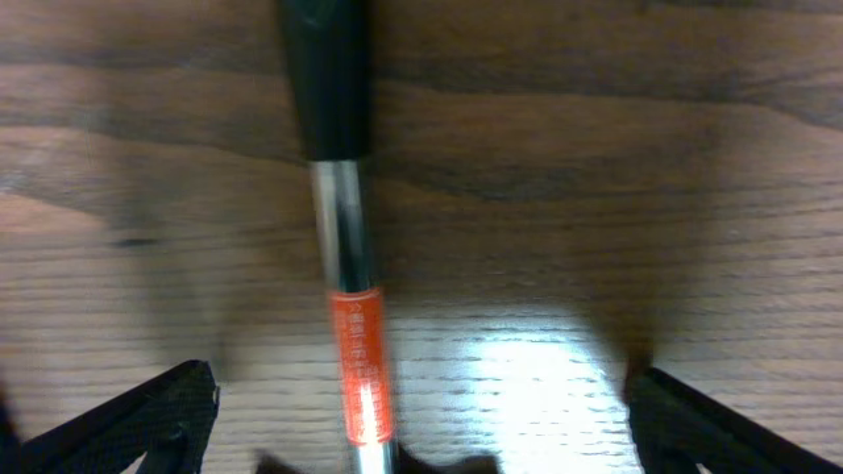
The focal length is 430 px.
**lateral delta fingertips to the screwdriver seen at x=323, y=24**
Left: 0.6 inches

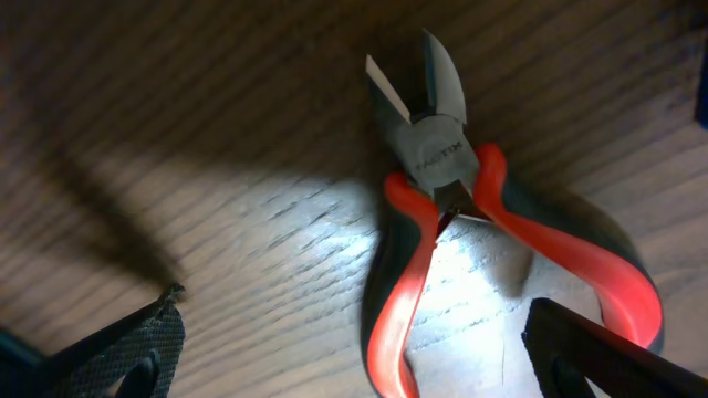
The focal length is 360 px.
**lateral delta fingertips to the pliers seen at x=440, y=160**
Right: 0.7 inches

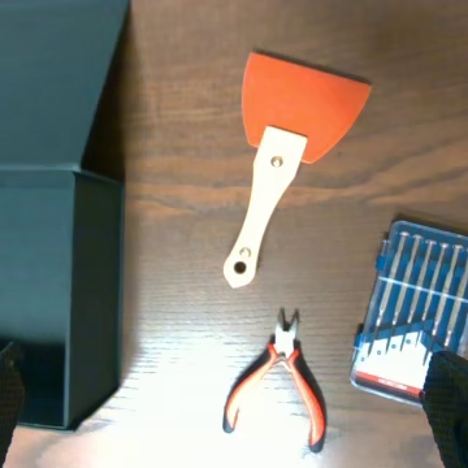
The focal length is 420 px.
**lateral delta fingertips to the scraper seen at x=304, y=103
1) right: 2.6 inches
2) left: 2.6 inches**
1) right: 2.6 inches

